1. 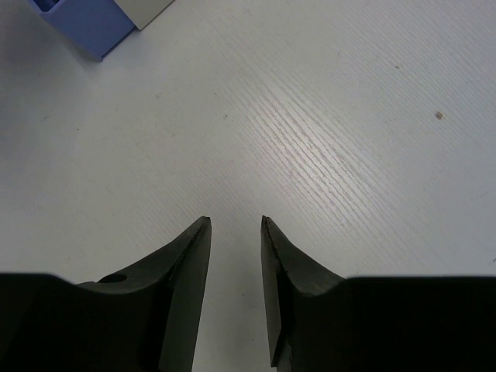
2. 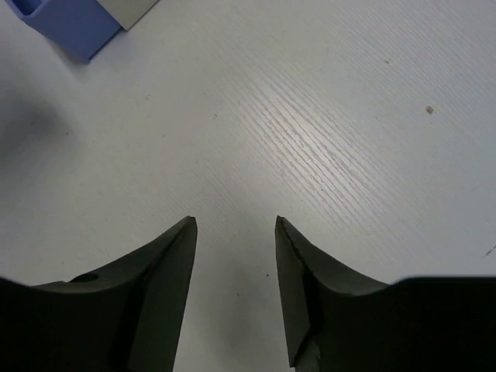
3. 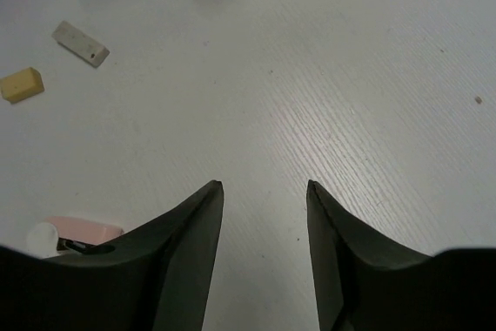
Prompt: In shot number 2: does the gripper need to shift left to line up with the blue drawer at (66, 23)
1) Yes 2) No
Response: 1) Yes

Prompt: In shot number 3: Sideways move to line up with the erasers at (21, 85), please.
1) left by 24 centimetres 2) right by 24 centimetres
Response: 1) left by 24 centimetres

